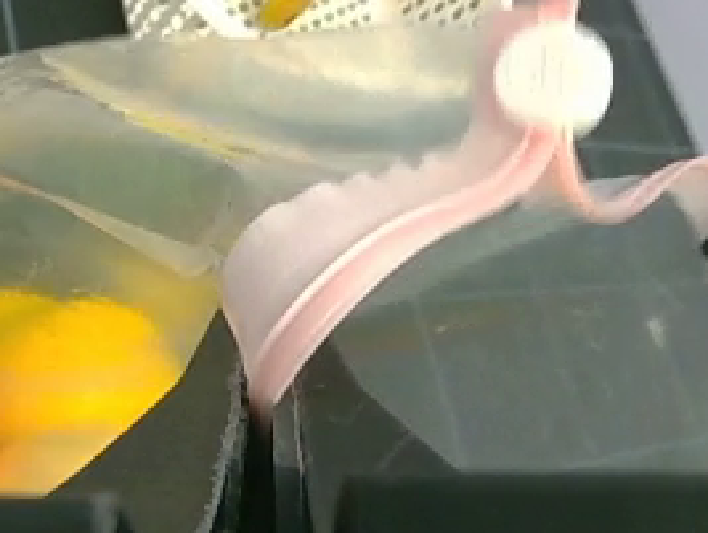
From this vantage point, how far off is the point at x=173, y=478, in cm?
Maybe 8.7 cm.
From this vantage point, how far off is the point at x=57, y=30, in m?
It's roughly 0.522 m from the lens.
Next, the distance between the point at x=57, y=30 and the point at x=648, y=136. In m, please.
My estimate is 0.477 m.
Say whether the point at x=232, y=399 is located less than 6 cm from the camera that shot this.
No
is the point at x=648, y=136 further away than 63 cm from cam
Yes
